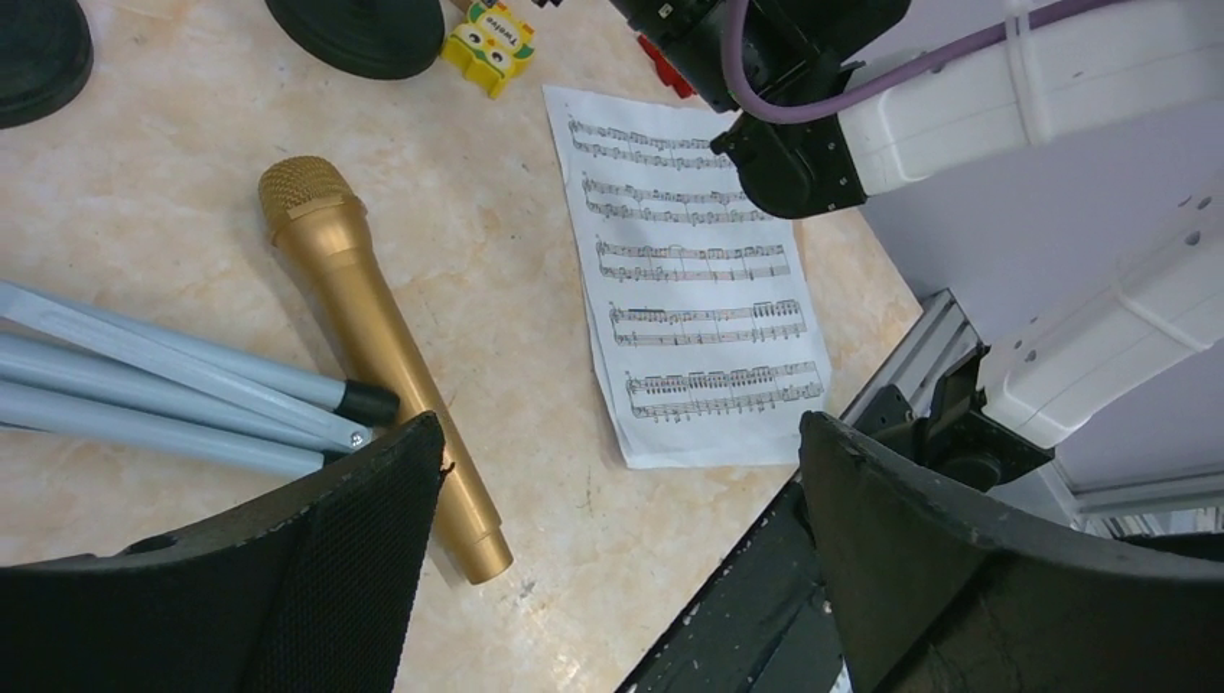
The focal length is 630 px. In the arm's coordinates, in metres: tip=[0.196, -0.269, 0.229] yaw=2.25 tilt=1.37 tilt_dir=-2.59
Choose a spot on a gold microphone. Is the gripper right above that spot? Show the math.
Gold microphone: pixel (312, 205)
Spot straight below the gripper: (393, 548)
Offset right in the picture ≈ -0.076 m
Offset up in the picture ≈ 0.146 m
Picture right, in the arm's axes = (cos(yaw), sin(yaw)) = (cos(2.25), sin(2.25)) = (-0.628, 0.778)
Picture up, in the arm's axes = (-sin(yaw), cos(yaw)) = (-0.778, -0.628)
Move = offset right × picture right + offset up × picture up = -0.076 × (-0.628, 0.778) + 0.146 × (-0.778, -0.628) = (-0.066, -0.151) m
Target = tip + move = (0.196, -0.269) + (-0.066, -0.151) = (0.130, -0.420) m
Distance to move = √((-0.066)² + (-0.151)²) = 0.165 m
Lined up (within 0.02 m)? 0.165 ≥ 0.02, so no
